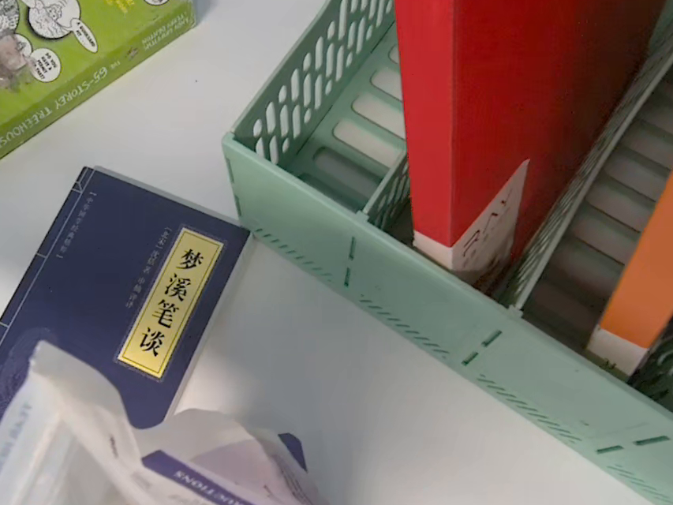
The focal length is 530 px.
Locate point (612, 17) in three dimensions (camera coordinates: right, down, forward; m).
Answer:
(0.120, -0.095, 0.281)

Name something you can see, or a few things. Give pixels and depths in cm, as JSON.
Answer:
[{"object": "green picture-covered book", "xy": [45, 28], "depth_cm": 38.3}]

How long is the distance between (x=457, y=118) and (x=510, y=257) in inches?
6.24

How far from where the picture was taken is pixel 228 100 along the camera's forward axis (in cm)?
40.5

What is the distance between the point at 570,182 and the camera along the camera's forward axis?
0.343m

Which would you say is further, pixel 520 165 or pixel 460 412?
pixel 460 412

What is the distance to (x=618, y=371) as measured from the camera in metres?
0.260

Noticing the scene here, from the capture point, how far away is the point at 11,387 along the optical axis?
303mm

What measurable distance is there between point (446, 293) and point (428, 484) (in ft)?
0.365

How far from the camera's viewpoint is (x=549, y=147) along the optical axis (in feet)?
0.955

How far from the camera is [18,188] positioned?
366mm

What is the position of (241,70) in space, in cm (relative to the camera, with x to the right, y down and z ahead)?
(-7.5, -12.4, 41.7)

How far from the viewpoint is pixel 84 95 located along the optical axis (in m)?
0.395

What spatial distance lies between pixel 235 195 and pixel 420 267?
0.126 meters

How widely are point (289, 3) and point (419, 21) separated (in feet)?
0.969

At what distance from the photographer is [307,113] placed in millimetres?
368

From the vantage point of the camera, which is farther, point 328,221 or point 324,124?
point 324,124

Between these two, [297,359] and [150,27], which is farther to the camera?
[150,27]
